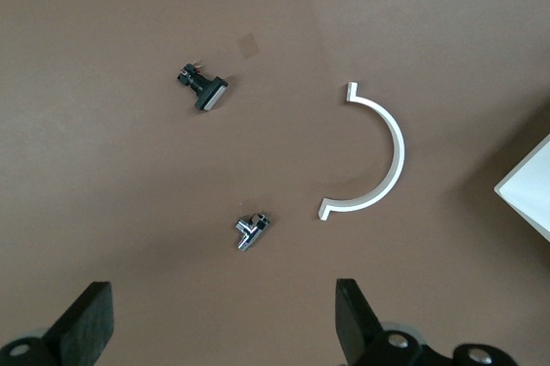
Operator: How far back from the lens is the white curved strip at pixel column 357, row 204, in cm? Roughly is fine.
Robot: 53 centimeters
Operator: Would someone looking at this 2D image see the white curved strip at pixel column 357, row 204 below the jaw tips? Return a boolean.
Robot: False
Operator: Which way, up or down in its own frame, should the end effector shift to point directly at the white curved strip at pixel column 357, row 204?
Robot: Down
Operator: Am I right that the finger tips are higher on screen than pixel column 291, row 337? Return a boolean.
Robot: True
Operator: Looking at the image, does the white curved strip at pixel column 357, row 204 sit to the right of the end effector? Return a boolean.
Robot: True
